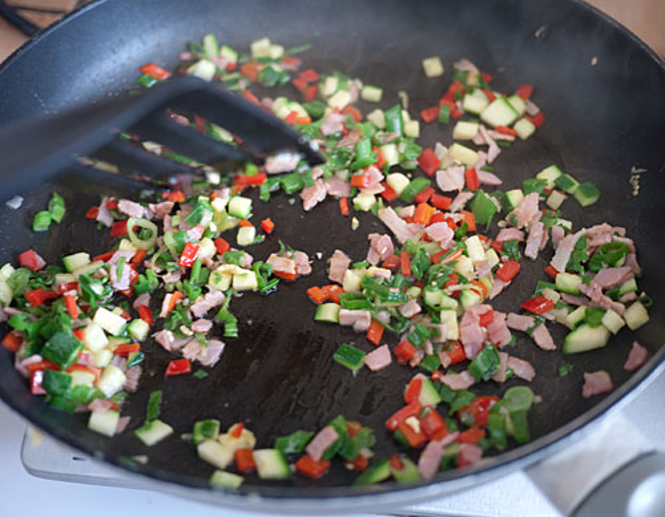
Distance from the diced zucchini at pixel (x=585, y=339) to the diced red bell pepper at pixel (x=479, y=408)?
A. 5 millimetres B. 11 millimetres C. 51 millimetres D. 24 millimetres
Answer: C
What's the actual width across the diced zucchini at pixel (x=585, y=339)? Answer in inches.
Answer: 0.4 inches
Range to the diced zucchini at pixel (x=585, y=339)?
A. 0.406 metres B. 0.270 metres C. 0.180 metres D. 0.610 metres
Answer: A
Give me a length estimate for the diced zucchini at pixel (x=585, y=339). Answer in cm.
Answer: 1.8 centimetres
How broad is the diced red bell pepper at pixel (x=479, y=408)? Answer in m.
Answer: 0.010 metres
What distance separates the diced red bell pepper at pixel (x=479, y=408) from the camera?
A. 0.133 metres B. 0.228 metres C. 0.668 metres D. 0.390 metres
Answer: D
